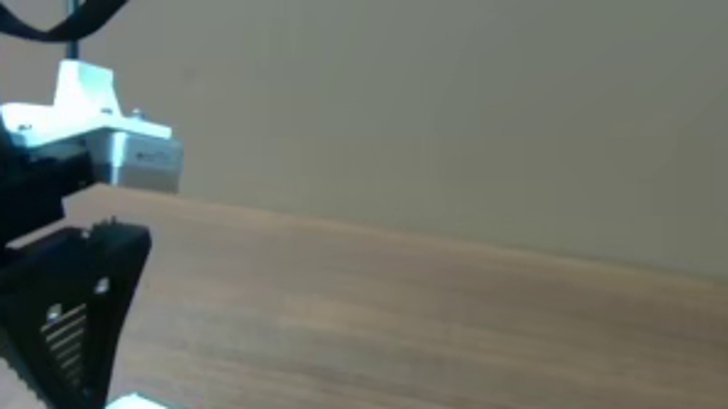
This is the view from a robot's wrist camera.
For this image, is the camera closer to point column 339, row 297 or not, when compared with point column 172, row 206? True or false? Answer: True
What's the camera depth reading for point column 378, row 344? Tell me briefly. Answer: 0.509 meters from the camera.
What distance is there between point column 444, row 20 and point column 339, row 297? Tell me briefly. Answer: Best guess: 0.225 meters.
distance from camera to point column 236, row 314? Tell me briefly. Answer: 0.551 meters.
